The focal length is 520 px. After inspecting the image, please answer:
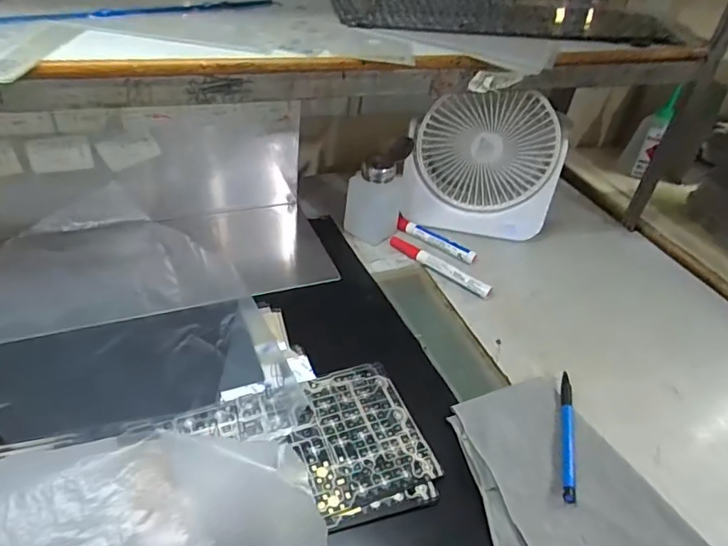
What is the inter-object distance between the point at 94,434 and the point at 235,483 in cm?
20.3

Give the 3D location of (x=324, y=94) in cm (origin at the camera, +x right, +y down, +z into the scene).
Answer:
(-3.4, -15.2, 44.5)

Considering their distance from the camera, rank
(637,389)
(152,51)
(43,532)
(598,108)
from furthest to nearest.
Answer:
(598,108) > (637,389) > (152,51) > (43,532)

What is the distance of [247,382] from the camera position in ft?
1.52

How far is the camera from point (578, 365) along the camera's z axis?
0.54m

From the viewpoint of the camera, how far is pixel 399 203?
68.0 cm

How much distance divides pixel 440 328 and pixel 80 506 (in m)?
0.38

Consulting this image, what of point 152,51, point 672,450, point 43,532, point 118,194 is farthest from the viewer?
point 118,194

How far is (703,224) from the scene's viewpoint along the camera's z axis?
31.41 inches

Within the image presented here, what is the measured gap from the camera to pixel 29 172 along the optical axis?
563 millimetres

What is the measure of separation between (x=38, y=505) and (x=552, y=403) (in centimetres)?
40.5

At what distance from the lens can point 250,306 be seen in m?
0.53

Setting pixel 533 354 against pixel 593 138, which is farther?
pixel 593 138

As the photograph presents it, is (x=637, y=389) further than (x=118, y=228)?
No

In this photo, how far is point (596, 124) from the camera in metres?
0.98

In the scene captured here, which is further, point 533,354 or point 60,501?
point 533,354

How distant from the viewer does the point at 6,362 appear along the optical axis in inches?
17.96

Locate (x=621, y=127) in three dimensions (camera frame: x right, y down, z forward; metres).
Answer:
(0.496, -0.281, 1.005)

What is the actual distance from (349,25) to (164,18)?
16.9 cm

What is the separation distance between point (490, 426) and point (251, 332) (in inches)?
9.46

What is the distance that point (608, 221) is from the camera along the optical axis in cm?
78.5

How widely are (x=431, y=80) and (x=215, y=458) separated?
0.37m

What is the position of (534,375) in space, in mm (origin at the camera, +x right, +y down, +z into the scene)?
(174, 104, 530)
